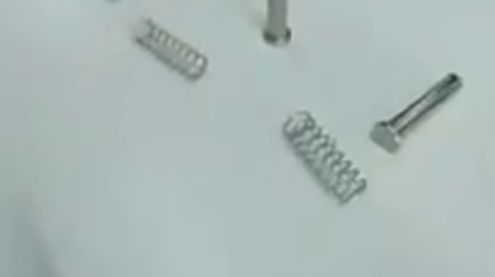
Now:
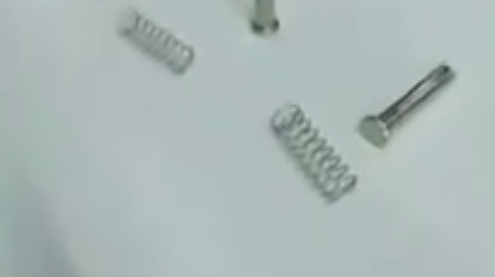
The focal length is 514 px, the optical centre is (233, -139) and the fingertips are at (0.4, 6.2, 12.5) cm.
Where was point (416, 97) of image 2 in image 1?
[425, 104]
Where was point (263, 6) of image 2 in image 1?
[276, 16]
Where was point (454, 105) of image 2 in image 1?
[461, 113]
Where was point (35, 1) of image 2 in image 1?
[48, 9]
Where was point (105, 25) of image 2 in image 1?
[119, 34]
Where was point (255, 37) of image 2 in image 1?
[268, 46]
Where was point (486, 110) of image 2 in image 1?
[491, 118]
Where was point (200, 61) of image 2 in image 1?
[213, 70]
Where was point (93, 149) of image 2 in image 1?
[107, 154]
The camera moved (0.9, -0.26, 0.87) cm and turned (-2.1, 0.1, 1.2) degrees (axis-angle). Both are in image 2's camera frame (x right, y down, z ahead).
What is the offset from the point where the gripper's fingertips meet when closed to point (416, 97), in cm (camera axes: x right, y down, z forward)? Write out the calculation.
Match in image 1: (425, 104)
Lens distortion: too large to triangulate
Depth by eye ≈ 22.9 cm
Right of the camera ≈ 9.2 cm
Down from the camera ≈ 11.9 cm
Offset = (right, down, depth) - fingertips = (9.2, 11.9, 22.9) - (0.4, 6.2, 12.5) = (8.8, 5.7, 10.4) cm
Between the fingers? no
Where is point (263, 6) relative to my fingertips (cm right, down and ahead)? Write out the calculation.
Match in image 1: (276, 16)
Lens distortion: too large to triangulate
Depth by eye ≈ 28.1 cm
Right of the camera ≈ 1.7 cm
Down from the camera ≈ 8.1 cm
Offset = (right, down, depth) - fingertips = (1.7, 8.1, 28.1) - (0.4, 6.2, 12.5) = (1.3, 1.9, 15.6) cm
Between the fingers? no
